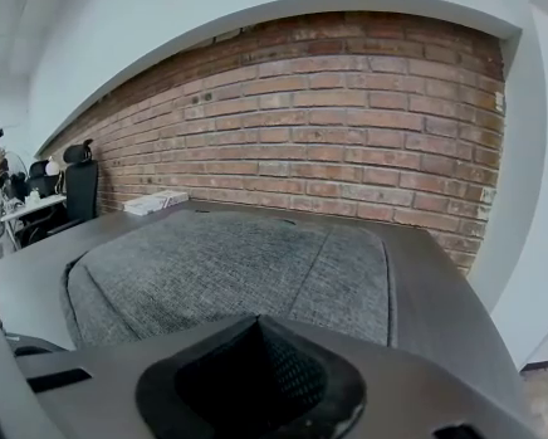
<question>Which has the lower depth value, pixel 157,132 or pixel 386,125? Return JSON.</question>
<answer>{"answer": "pixel 386,125"}</answer>
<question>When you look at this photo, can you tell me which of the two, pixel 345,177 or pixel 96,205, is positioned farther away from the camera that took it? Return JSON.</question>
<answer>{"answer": "pixel 96,205"}</answer>
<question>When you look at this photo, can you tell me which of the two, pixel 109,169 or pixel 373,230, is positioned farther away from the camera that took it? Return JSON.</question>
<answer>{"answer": "pixel 109,169"}</answer>
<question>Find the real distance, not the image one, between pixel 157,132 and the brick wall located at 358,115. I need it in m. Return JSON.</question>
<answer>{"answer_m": 0.887}</answer>
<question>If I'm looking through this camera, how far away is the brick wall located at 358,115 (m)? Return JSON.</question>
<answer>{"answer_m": 0.515}</answer>
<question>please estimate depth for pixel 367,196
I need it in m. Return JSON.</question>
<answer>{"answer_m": 0.583}</answer>
